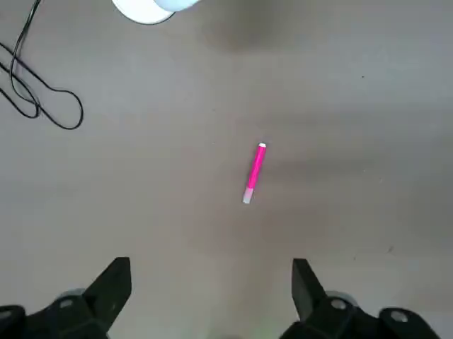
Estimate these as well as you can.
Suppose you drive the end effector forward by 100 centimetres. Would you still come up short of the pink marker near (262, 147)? no
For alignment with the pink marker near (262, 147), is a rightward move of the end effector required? yes
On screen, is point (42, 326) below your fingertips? yes
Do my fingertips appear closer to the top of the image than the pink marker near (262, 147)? no
